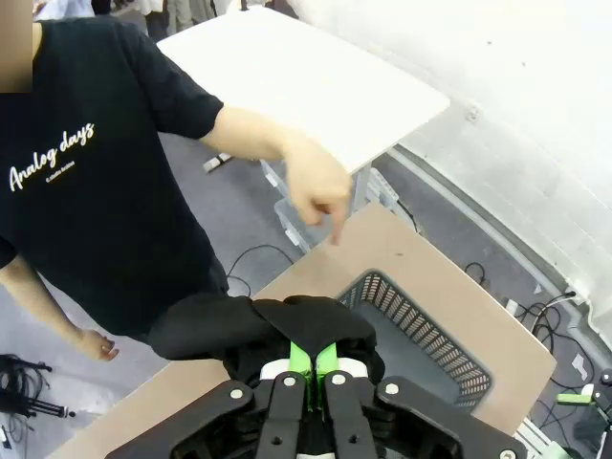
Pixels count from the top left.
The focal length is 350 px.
Q: how far between the point at column 123, row 117 and the point at column 379, row 190
[mm]
A: 1572
Q: how far away is the point at column 80, row 170 from the point at column 28, row 182
[mm]
A: 78
Q: Give me the depth of the point at column 379, row 190. [mm]
A: 1846
Q: If I'm looking through this camera, how far away is the point at column 123, row 117? [mm]
A: 419
Q: What's the range from the camera to the point at column 28, row 182? [mm]
A: 334
